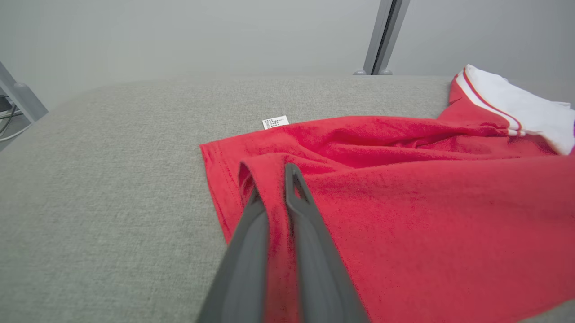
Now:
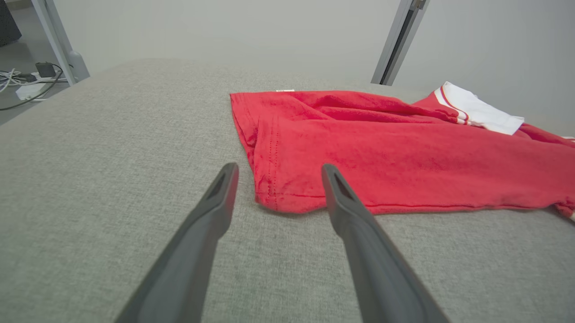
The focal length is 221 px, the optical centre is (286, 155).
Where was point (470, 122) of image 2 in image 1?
[523, 132]
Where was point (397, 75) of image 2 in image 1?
[393, 50]
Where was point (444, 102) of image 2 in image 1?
[479, 100]
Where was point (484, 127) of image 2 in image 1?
[543, 137]
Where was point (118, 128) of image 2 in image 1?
[47, 243]
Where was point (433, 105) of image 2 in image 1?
[471, 112]
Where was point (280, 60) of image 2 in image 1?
[258, 54]
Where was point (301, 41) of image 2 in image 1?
[278, 28]
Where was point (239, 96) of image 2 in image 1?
[213, 148]
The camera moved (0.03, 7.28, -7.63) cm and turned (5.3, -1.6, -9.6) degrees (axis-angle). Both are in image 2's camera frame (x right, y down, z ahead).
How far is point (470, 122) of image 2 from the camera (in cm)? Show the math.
Match in image 1: (523, 132)
Lens distortion: too large to triangulate
Depth by eye ≈ 26.0 cm
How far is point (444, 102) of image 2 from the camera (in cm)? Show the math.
Match in image 1: (479, 100)
Lens distortion: small
Without the rotation = (479, 100) rotated by (-5.3, 1.6, 9.6) degrees = (493, 154)
Parallax in y = 154 - 102 = 52 px
Pixels from centre = 154 - 155 = -1 px
Depth = (focal length * move down - pixels from centre * move ahead) / parallax = (221 * 7.28 - (-1) * (-7.63)) / 52 = (1608.88 - 7.63) / 52 = 1601.25 / 52 = 30.8 cm
